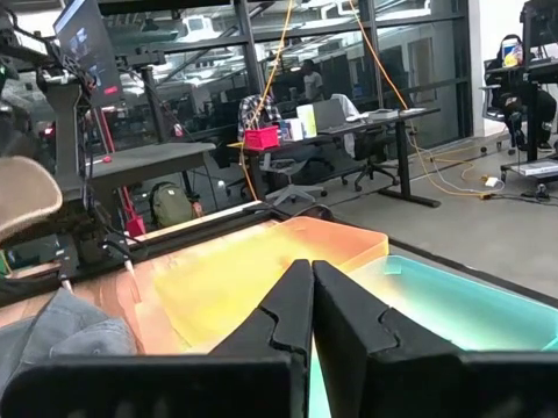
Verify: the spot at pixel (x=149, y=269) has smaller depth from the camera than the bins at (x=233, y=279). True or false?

false

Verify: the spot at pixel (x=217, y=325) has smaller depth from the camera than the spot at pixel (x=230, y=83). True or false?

true

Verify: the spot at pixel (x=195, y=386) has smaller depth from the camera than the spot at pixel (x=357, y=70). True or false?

true

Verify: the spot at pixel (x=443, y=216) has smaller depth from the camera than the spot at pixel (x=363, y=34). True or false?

true

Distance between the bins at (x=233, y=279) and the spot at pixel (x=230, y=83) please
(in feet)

12.8 ft

